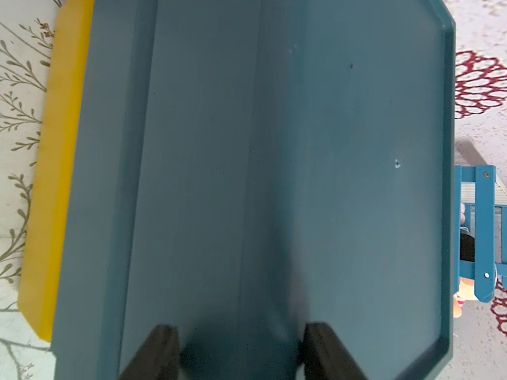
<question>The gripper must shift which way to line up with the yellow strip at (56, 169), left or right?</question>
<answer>left</answer>
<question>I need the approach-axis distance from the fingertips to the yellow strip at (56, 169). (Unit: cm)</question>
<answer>roughly 9.8 cm</answer>
